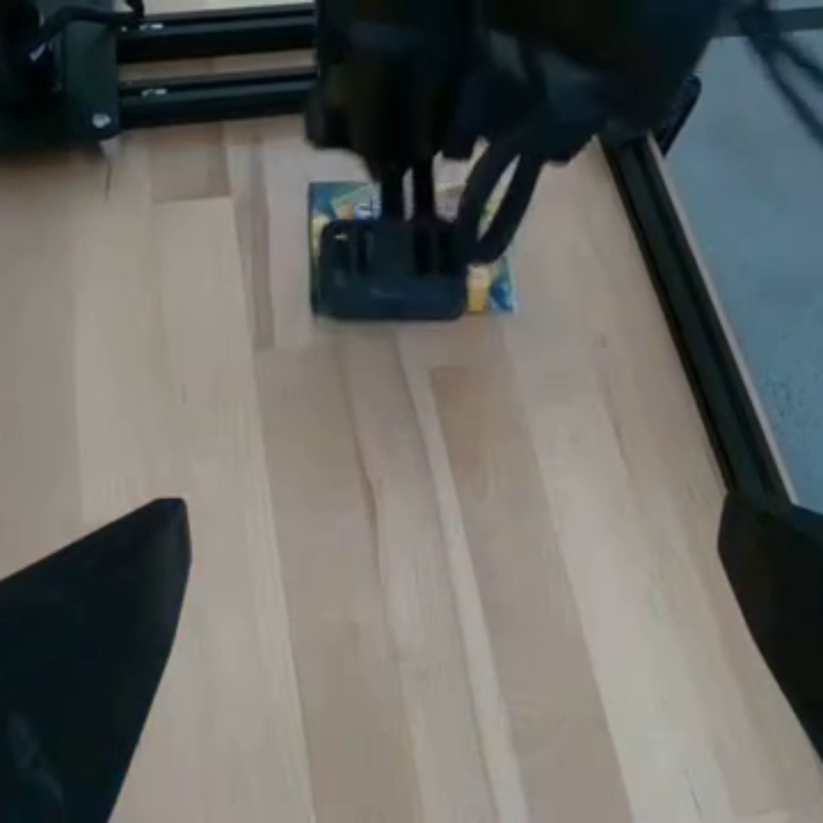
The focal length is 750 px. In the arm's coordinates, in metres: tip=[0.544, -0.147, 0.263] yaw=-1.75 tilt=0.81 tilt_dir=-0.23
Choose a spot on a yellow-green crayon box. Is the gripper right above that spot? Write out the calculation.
Yellow-green crayon box: at (490, 298)
Going straight down, the gripper lands at: (377, 699)
Error right in the picture: about 0.062 m
Error up in the picture: about 0.218 m
Picture right, in the arm's axes = (cos(yaw), sin(yaw)) = (cos(-1.75), sin(-1.75)) = (-0.178, -0.984)
Picture up, in the arm's axes = (-sin(yaw), cos(yaw)) = (0.984, -0.178)
Move = error right * picture right + error up * picture up = 0.062 * (-0.178, -0.984) + 0.218 * (0.984, -0.178) = (0.203, -0.100) m
New position = tip + move = (0.544, -0.147) + (0.203, -0.100) = (0.747, -0.247) m
Length of the move = sqrt(0.203^2 + (-0.100)^2) = 0.226 m
Lined up (within 0.02 m)? 0.226 >= 0.02, so no
